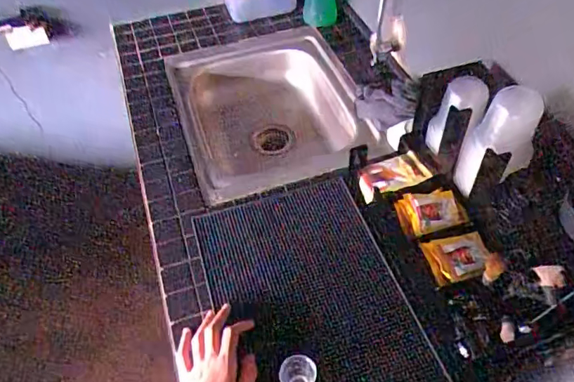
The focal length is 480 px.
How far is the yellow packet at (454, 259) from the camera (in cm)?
69.6
